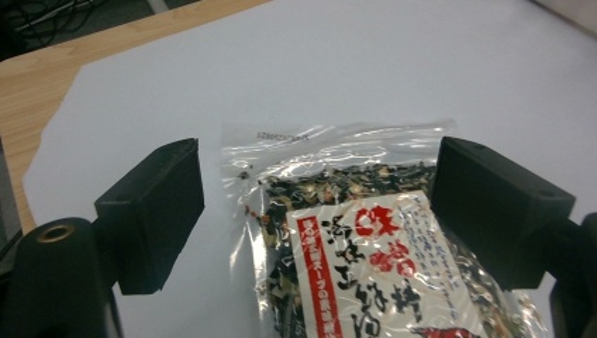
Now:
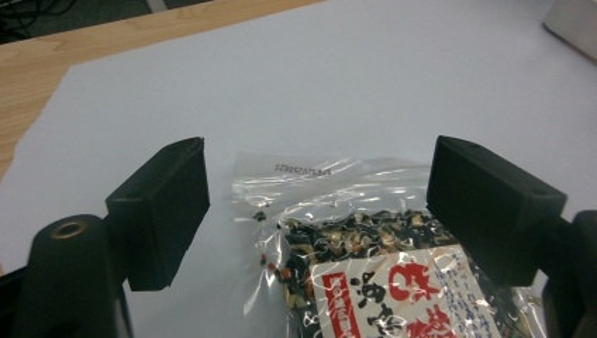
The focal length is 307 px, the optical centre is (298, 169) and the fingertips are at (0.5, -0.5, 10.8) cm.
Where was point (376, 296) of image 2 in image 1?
[343, 234]
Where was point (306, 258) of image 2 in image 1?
[283, 207]
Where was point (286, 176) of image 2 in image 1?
[267, 143]
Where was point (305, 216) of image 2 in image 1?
[283, 173]
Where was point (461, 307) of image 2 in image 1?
[420, 241]
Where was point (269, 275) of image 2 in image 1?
[252, 222]
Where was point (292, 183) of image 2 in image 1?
[272, 148]
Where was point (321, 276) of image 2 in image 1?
[296, 220]
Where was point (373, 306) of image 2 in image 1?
[341, 241]
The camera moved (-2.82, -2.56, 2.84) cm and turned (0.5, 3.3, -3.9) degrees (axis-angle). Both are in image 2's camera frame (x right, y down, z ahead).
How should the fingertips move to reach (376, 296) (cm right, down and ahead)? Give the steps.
Same point in image 1: (343, 234)
Lens distortion: small
With the camera's turn undone = (343, 234) rotated by (-0.5, -3.3, 3.9) degrees = (321, 239)
Shift in y = 239 - 296 = -57 px
Pixels from centre = 239 - 169 = 70 px
Depth = (focal length * move down - pixels from centre * move ahead) / shift = (307 * (-2.56) - 70 * 2.84) / (-57) = (-785.92 - 198.8) / (-57) = -984.72 / (-57) = 17.3 cm
Right of the camera = (x - centre x) * depth / focal length = (376 - 298) * 17.3 / 307 = 4.4 cm
Down from the camera = (y - centre y) * depth / focal length = (296 - 169) * 17.3 / 307 = 7.2 cm
Offset = (right, down, depth) - fingertips = (4.4, 7.2, 17.3) - (0.5, -0.5, 10.8) = (3.9, 7.7, 6.5) cm
Between the fingers? no
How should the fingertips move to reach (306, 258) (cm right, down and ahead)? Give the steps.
Same point in image 1: (283, 207)
Lens distortion: small
With the camera's turn undone = (283, 207) rotated by (-0.5, -3.3, 3.9) degrees = (263, 208)
Shift in y = 208 - 258 = -50 px
Pixels from centre = 208 - 169 = 39 px
Depth = (focal length * move down - pixels from centre * move ahead) / shift = (307 * (-2.56) - 39 * 2.84) / (-50) = (-785.92 - 110.76) / (-50) = -896.68 / (-50) = 17.9 cm
Right of the camera = (x - centre x) * depth / focal length = (306 - 298) * 17.9 / 307 = 0.5 cm
Down from the camera = (y - centre y) * depth / focal length = (258 - 169) * 17.9 / 307 = 5.2 cm
Offset = (right, down, depth) - fingertips = (0.5, 5.2, 17.9) - (0.5, -0.5, 10.8) = (0.0, 5.7, 7.1) cm
Between the fingers? no
